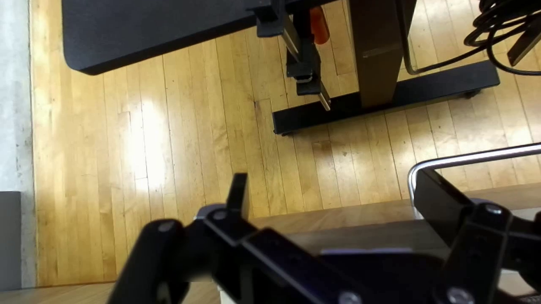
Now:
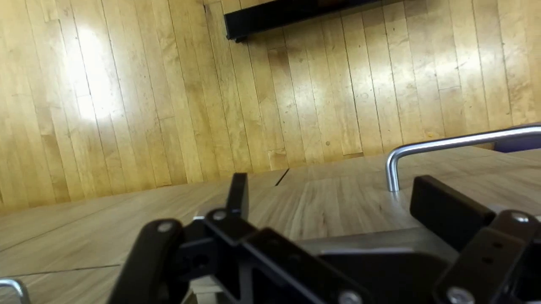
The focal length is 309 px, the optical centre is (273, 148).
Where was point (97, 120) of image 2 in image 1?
[150, 202]
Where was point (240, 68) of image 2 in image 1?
[285, 159]
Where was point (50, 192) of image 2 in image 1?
[99, 268]
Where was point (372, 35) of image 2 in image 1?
[417, 132]
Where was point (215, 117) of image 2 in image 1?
[259, 204]
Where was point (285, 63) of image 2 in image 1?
[329, 155]
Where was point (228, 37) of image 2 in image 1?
[275, 131]
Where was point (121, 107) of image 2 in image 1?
[173, 191]
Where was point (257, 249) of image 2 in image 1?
on the gripper
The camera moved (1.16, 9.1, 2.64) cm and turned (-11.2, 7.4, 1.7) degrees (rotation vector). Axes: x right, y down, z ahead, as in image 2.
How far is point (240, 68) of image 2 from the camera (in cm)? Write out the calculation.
Match in image 1: (285, 159)
Lens distortion: small
Corrected for the turn = (285, 159) rotated by (11.2, -7.4, -1.7) degrees = (244, 98)
Shift in y = 98 - 68 = 30 px
Pixels from centre = 98 - 148 = -50 px
Depth = (focal length * move down - pixels from centre * move ahead) / shift = (309 * 9.1 - (-50) * 2.64) / 30 = (2811.9 - (-132)) / 30 = 2943.9 / 30 = 98.1 cm
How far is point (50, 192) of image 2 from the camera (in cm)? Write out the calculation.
Match in image 1: (99, 268)
Lens distortion: small
Corrected for the turn = (99, 268) rotated by (11.2, -7.4, -1.7) degrees = (57, 215)
Shift in y = 215 - 192 = 23 px
Pixels from centre = 215 - 148 = 67 px
Depth = (focal length * move down - pixels from centre * move ahead) / shift = (309 * 9.1 - 67 * 2.64) / 23 = (2811.9 - 176.88) / 23 = 2635.02 / 23 = 114.6 cm
